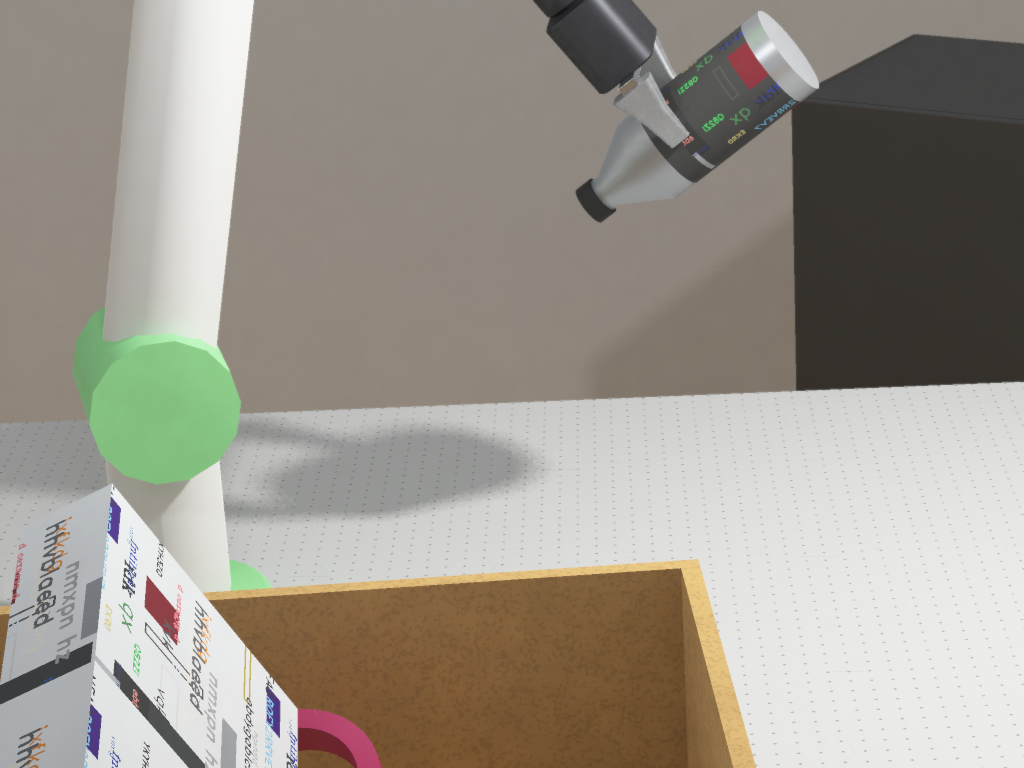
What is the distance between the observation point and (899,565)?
2017 millimetres

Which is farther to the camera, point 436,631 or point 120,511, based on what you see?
point 436,631

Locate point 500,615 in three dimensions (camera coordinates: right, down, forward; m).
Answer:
(-0.007, 0.138, 1.628)

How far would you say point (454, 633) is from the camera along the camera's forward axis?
5.350 ft

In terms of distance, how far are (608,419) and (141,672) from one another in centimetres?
99.7

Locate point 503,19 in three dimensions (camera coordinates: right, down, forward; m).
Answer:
(-0.013, -0.555, 4.143)

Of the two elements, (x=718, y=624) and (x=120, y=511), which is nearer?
(x=120, y=511)

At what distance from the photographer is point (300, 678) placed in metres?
1.636

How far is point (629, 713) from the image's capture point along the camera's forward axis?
5.429 ft

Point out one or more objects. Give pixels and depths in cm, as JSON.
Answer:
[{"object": "bottle", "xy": [711, 116], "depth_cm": 189.5}]

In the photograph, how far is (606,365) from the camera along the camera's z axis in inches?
172.03

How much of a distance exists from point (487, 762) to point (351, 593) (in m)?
0.140

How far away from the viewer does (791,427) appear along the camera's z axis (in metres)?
2.288

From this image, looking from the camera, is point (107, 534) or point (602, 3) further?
point (602, 3)

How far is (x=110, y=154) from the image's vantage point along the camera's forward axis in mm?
4082

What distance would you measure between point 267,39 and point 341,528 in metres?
2.051

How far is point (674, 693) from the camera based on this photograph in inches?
65.03

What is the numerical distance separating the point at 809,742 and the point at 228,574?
0.445 meters
